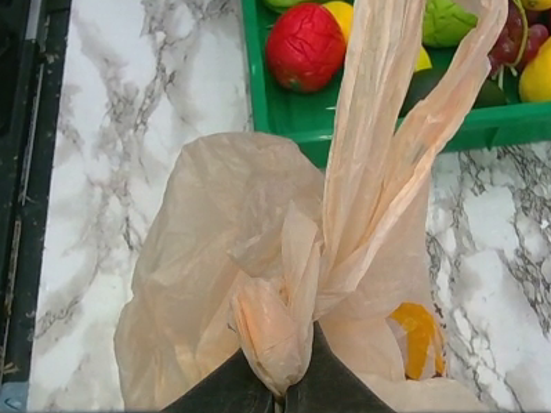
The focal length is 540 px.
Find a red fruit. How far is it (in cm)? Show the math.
Location: (304, 44)
Edge pixels: (280, 15), (329, 81)
Size in pixels = √((329 − 280)² + (81 − 15)²) = 82 px
Actual size ≈ 6.5 cm
Depth = focal length × actual size ÷ size in pixels = 540 × 6.5 ÷ 82 = 42.8 cm
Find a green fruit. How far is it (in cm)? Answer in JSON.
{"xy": [449, 24], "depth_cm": 45.4}
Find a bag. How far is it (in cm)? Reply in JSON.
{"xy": [224, 231], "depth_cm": 25.7}
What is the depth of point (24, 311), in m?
0.411
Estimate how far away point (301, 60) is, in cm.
43.4
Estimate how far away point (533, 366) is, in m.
0.386
